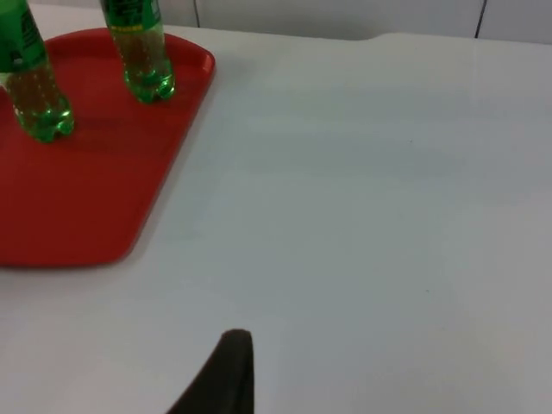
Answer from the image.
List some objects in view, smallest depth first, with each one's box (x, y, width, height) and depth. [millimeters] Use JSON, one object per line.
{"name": "green plastic bottle", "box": [0, 0, 74, 142], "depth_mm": 544}
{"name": "red tray", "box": [0, 29, 215, 238], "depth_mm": 550}
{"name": "green plastic bottle", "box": [101, 0, 74, 104], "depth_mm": 572}

